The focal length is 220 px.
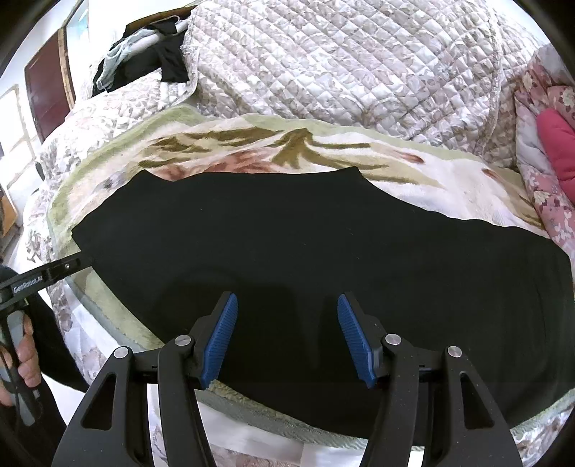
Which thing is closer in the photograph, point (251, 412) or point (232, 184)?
point (251, 412)

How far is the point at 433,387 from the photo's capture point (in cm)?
5.5

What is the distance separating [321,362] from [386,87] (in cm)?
47.6

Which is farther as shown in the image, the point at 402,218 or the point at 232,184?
the point at 232,184

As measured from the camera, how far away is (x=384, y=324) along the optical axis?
0.12 meters

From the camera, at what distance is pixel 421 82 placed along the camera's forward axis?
0.29 m

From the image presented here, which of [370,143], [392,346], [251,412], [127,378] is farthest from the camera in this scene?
[370,143]

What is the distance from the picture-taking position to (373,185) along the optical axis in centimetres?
21.4

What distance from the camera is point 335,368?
0.338 ft

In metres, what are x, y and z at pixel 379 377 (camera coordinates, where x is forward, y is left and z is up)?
(0.060, -0.032, -0.047)

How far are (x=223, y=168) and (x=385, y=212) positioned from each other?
0.702ft

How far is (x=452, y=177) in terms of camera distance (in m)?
0.26

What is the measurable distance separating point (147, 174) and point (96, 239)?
14.5 centimetres

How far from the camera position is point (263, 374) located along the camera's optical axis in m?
0.10

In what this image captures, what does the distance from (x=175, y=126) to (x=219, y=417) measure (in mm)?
560

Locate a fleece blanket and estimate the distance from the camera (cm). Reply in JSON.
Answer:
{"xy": [449, 180], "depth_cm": 25.7}

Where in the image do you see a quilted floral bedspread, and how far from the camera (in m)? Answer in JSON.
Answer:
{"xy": [341, 72], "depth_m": 0.363}

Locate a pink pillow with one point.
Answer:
[557, 144]

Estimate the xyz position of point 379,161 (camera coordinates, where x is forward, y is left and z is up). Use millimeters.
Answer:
(273, -129, 110)

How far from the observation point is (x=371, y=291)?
134 mm
